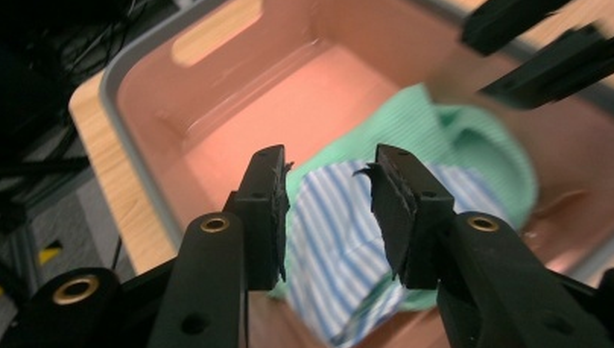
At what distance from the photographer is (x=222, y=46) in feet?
0.870

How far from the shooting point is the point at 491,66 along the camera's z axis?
181mm

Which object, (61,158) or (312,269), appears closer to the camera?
(312,269)

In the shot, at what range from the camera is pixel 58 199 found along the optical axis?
1110 millimetres

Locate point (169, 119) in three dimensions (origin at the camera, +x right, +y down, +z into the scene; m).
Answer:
(-0.114, -0.045, 0.273)

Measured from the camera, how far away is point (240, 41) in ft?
0.894

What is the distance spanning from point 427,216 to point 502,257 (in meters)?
0.019

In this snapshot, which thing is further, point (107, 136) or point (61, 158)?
point (61, 158)

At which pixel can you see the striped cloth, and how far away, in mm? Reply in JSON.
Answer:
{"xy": [342, 246], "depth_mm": 194}

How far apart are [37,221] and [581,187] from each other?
1396mm

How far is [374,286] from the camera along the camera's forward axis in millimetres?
170

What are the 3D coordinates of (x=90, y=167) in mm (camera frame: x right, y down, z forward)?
(-752, -21, 1139)

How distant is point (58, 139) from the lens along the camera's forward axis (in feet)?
4.046

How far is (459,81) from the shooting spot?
0.207 metres

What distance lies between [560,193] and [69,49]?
1929 mm

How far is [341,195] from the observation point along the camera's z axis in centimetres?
20.8

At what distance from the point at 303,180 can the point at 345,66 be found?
0.128m

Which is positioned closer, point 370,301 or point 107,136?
point 370,301
